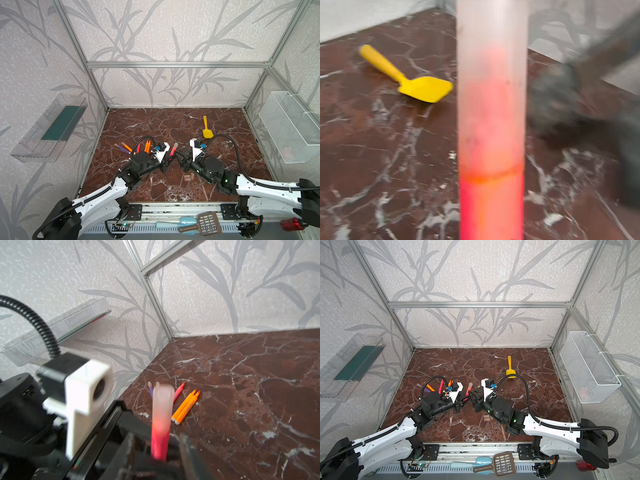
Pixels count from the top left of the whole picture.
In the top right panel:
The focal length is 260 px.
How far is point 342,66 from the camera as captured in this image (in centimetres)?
51.0

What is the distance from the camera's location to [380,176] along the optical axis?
0.354m

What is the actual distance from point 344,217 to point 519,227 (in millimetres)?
301

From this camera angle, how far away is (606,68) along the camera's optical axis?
0.080 metres

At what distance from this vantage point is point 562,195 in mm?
366

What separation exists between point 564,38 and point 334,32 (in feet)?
1.900

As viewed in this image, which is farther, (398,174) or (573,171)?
(573,171)

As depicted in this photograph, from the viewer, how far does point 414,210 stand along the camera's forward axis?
1.070 ft

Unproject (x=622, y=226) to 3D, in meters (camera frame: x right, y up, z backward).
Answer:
(0.186, -0.128, -0.344)

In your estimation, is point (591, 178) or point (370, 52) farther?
point (370, 52)

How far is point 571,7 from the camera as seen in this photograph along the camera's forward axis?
651 mm

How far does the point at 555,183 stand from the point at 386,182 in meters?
0.229

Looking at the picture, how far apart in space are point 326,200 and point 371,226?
64 mm

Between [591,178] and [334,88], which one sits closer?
[591,178]

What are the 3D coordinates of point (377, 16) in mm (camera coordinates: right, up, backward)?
(-272, 260, -697)

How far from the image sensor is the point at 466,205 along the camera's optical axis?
0.209 feet

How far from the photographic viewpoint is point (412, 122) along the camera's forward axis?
0.428 meters

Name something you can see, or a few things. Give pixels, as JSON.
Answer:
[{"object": "translucent pale pen cap", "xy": [491, 74]}, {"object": "red-pink pen", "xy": [491, 228]}]
